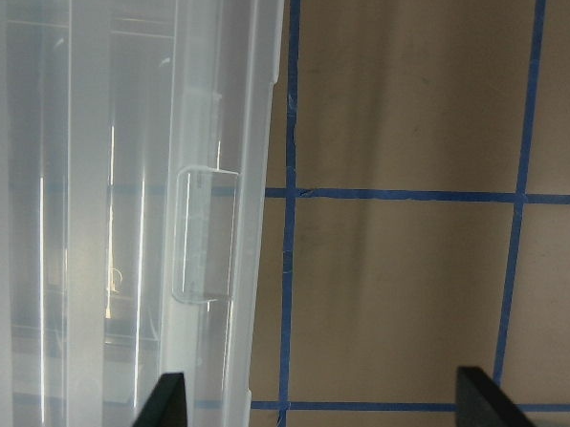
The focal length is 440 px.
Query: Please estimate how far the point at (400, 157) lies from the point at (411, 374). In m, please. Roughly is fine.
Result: I'd say 0.24 meters.
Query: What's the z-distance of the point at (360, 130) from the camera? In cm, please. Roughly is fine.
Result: It's 45 centimeters away.
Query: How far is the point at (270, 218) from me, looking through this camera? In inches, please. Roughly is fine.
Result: 18 inches from the camera.
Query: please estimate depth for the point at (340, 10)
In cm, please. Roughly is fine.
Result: Maybe 43 centimeters.
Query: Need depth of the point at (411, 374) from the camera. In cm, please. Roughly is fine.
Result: It's about 49 centimeters away.
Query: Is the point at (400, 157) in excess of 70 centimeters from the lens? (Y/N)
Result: N
